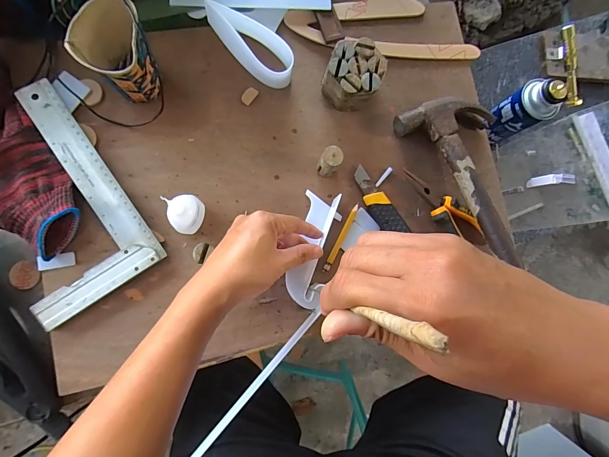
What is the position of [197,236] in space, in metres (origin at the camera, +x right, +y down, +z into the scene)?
(-0.133, 0.010, 0.412)

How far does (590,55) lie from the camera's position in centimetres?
70.5

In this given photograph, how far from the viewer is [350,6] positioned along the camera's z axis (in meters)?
0.462

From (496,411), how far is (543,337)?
406 millimetres

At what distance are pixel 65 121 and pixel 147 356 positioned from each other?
31.0 centimetres

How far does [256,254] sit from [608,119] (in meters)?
0.522

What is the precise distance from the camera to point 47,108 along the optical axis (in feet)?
1.286

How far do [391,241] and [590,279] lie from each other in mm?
1520

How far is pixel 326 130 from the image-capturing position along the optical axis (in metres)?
0.448

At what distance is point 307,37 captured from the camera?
0.453m

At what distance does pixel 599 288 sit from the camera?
126.5 cm

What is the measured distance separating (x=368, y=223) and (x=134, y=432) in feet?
1.062

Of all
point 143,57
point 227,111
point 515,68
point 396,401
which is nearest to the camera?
point 143,57

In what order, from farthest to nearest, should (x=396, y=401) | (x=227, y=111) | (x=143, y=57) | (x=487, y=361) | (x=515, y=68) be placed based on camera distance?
(x=515, y=68) > (x=396, y=401) > (x=227, y=111) > (x=143, y=57) > (x=487, y=361)

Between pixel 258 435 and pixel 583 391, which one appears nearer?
pixel 583 391

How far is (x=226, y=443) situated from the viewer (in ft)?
1.409

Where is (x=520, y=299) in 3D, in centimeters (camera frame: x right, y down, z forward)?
(10.5, 3.5, 16.2)

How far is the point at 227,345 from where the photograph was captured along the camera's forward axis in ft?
1.319

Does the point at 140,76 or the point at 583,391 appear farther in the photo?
the point at 140,76

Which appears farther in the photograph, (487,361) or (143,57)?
(143,57)

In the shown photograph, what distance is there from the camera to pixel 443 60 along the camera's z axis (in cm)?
47.4

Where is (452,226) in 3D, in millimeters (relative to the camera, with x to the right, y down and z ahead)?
(194, -2, 435)

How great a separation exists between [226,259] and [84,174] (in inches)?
8.76
